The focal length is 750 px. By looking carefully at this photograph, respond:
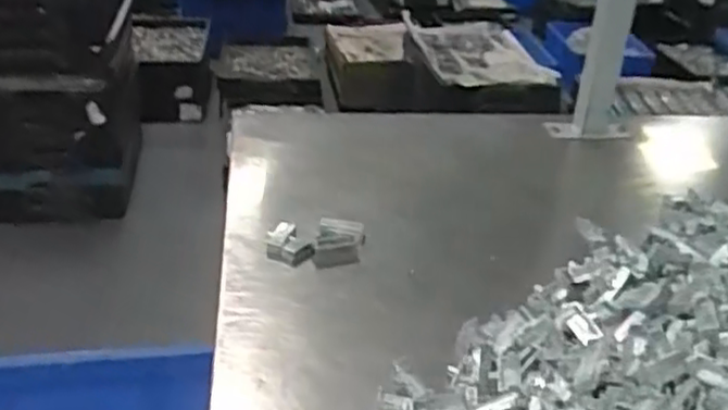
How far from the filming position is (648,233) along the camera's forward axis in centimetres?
66.4

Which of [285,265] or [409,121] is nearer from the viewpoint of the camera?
[285,265]

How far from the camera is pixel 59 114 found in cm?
176.4

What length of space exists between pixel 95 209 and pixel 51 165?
15.6cm

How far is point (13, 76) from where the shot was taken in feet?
5.658

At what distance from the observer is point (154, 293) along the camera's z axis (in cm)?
200.7

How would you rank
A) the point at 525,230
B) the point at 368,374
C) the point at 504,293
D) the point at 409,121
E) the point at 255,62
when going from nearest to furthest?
1. the point at 368,374
2. the point at 504,293
3. the point at 525,230
4. the point at 409,121
5. the point at 255,62

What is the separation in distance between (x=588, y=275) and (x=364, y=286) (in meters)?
0.173

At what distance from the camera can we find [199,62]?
2450 millimetres

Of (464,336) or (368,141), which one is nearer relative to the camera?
(464,336)

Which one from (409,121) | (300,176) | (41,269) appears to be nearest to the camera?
(300,176)

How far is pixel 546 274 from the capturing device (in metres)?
0.583

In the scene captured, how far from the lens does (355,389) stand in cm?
47.2

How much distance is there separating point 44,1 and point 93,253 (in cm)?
66.9

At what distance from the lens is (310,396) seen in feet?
1.532

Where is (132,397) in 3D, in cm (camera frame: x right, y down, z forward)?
(-24.4, 20.2, 78.9)

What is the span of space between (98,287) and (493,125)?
1494mm

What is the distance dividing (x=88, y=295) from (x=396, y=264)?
1.646 metres

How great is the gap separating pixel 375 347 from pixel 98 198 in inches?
61.47

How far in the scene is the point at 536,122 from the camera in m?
0.870

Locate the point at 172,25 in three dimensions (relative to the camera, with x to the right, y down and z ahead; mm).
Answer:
(-675, -631, 2634)

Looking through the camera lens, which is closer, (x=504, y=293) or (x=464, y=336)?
(x=464, y=336)

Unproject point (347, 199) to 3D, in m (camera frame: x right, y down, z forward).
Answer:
(-0.016, -0.005, 0.696)
